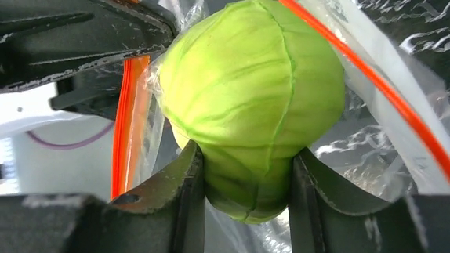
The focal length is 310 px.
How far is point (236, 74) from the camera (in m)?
0.108
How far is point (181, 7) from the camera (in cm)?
40.3
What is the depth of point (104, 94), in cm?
27.0
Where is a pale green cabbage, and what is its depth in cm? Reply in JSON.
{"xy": [251, 93], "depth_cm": 10.5}
